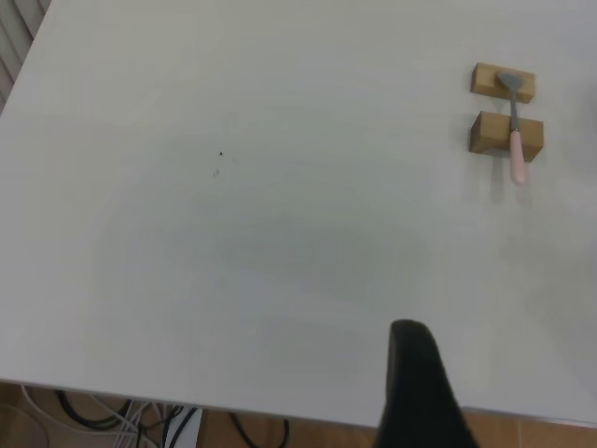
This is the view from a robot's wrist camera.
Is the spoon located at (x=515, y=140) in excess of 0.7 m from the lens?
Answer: nope
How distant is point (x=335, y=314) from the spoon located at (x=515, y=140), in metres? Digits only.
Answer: 0.228
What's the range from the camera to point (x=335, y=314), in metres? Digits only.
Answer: 0.466
